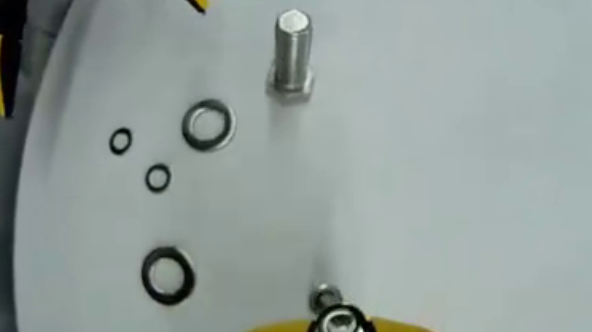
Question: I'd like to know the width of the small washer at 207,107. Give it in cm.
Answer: 3.4 centimetres

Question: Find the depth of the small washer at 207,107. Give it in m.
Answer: 0.206 metres

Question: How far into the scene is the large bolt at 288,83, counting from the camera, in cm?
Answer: 19.9 centimetres

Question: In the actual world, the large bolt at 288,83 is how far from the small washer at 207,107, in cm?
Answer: 5.6 centimetres

